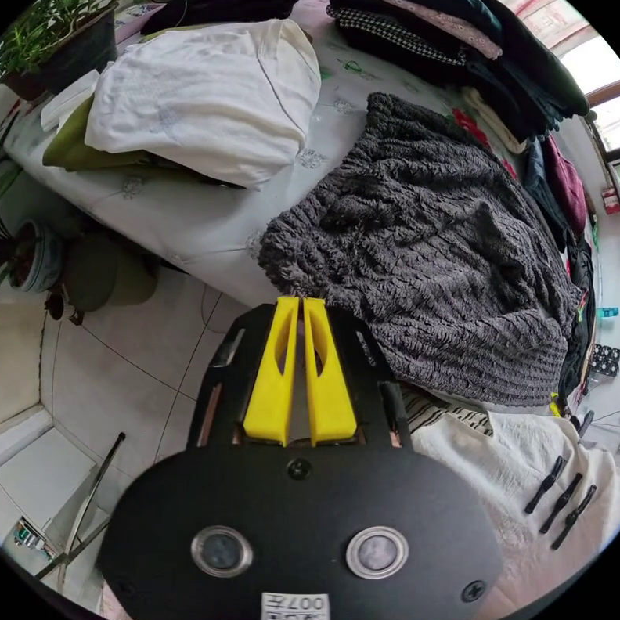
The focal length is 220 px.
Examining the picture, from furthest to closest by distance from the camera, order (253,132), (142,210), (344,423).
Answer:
(142,210) → (253,132) → (344,423)

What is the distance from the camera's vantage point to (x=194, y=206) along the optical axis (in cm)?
36.4

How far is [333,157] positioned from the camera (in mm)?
404

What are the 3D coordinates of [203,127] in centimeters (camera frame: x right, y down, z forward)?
(-14.5, -24.7, 21.4)

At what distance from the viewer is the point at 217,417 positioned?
64 mm

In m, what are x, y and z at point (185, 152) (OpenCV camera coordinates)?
(-0.171, -0.214, 0.225)

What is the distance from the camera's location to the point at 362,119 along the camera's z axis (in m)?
0.408

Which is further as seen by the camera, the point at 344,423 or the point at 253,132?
the point at 253,132

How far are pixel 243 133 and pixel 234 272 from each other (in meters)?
0.237

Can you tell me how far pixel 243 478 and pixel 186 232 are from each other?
1.416ft

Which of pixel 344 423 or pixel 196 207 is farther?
pixel 196 207

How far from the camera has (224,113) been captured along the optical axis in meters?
0.218

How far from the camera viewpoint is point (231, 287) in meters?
0.405

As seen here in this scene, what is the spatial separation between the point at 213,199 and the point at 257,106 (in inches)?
7.63

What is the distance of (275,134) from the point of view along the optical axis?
0.265m

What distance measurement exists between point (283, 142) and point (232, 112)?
0.305ft

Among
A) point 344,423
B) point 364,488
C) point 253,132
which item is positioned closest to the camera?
point 364,488

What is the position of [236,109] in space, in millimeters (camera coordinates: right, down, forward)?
(-105, -289, 226)

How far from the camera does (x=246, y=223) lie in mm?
383

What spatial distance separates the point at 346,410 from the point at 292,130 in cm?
39.0

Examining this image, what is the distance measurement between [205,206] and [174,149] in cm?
15.3

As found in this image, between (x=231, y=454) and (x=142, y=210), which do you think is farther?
(x=142, y=210)

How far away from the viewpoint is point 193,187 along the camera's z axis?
36.2 centimetres
